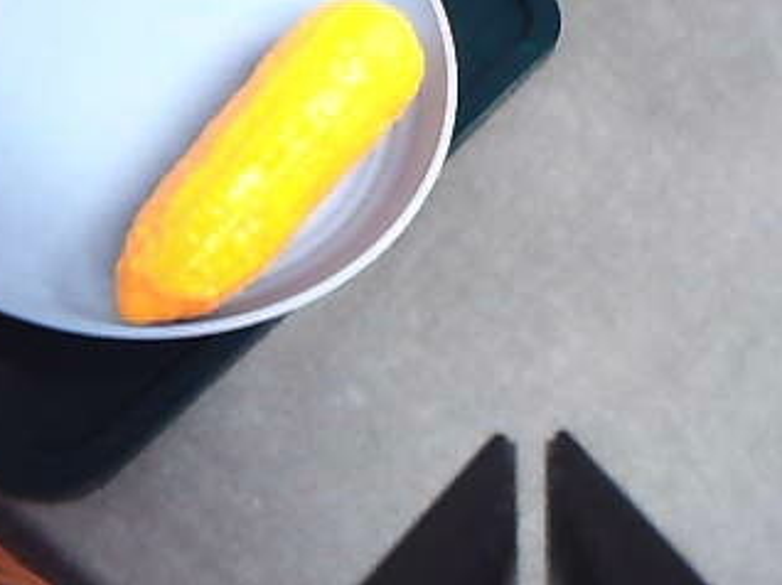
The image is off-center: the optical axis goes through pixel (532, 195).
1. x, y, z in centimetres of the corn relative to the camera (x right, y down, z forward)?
[-6.4, -3.7, 36.0]
